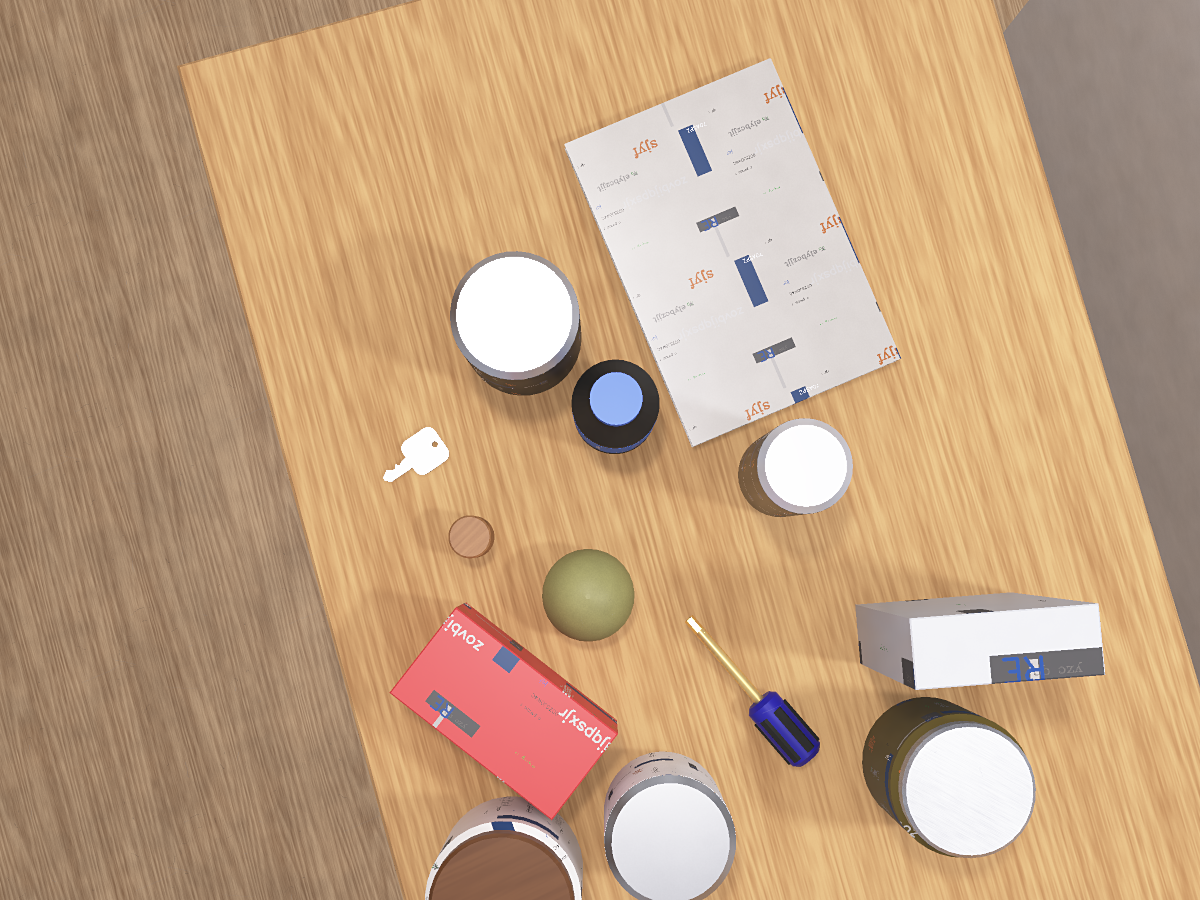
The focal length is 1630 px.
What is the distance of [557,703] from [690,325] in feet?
0.82

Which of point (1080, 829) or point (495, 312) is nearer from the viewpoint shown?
point (495, 312)

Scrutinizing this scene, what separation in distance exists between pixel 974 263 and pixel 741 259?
15.0 centimetres

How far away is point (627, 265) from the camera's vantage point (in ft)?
3.37

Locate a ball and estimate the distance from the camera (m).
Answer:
(588, 595), 0.971 m

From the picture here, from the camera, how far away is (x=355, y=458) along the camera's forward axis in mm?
1033

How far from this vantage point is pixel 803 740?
3.277 ft

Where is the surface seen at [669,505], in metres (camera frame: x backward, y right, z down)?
(-1.031, 0.044, 0.035)

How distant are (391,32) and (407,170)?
0.09 meters

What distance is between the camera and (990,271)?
103.9 cm

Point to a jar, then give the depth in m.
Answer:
(949,777), 0.898 m

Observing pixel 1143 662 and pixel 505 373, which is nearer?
pixel 505 373

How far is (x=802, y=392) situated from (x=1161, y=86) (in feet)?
1.59

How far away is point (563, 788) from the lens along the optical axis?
3.105ft

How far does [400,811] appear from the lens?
1.02 m

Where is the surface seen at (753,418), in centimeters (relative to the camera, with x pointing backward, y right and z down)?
(-102.1, 9.6, -2.0)

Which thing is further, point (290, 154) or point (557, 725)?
point (290, 154)

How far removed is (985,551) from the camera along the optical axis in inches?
40.52

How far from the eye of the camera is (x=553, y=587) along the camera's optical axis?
3.220 feet
